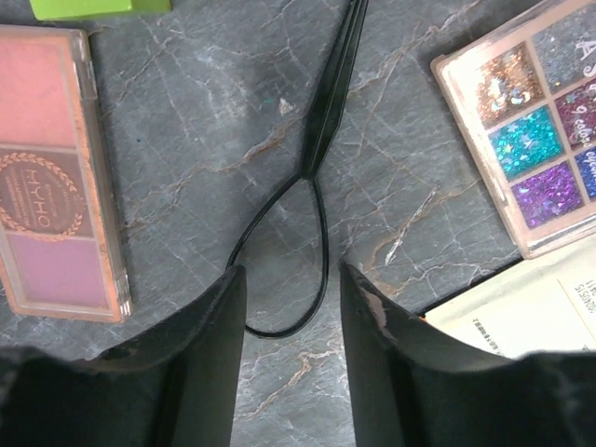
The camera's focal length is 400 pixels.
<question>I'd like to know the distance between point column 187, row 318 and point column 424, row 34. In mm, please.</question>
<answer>The vector from point column 187, row 318 to point column 424, row 34 has a length of 99 mm.</answer>
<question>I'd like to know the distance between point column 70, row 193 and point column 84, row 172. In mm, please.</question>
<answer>The vector from point column 70, row 193 to point column 84, row 172 has a length of 10 mm.</answer>
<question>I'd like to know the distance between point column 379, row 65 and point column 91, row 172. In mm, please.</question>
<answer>The vector from point column 379, row 65 to point column 91, row 172 has a length of 97 mm.</answer>
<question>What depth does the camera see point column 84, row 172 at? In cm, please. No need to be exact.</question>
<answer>Point column 84, row 172 sits 13 cm from the camera.</answer>
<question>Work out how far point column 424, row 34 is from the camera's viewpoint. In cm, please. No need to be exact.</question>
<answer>The depth of point column 424, row 34 is 11 cm.</answer>
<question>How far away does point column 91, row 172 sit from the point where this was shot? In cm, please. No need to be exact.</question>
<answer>Point column 91, row 172 is at a depth of 13 cm.</answer>
